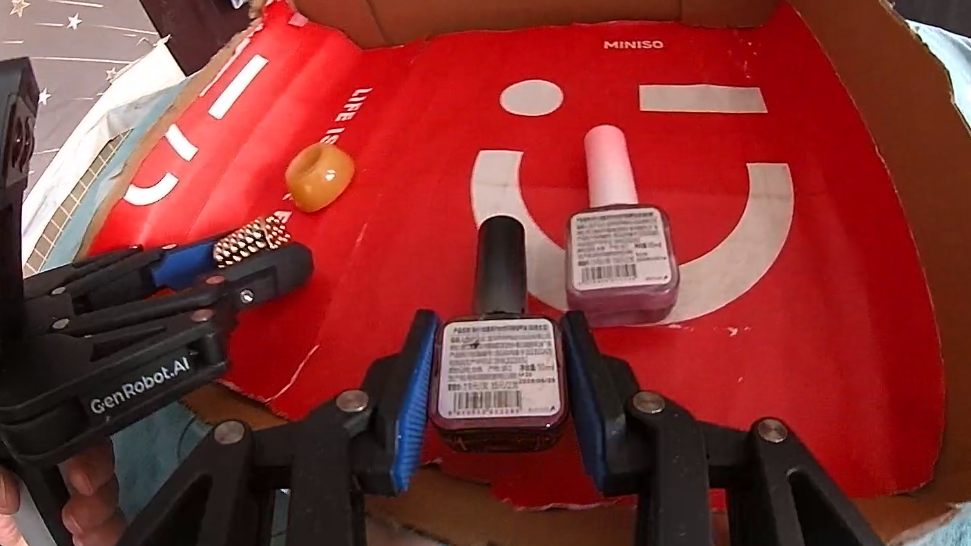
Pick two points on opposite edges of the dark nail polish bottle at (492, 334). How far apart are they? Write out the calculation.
Actual size ≈ 3.1 cm
Edge pixels: (438, 334), (559, 334)
Size in the image = 559 - 438 = 121 px
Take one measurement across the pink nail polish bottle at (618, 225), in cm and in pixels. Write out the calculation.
Actual size ≈ 3.2 cm
Edge pixels: (568, 225), (668, 225)
Size in the image = 668 - 568 = 100 px
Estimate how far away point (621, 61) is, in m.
0.219
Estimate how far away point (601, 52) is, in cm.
22.8
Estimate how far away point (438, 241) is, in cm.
16.7
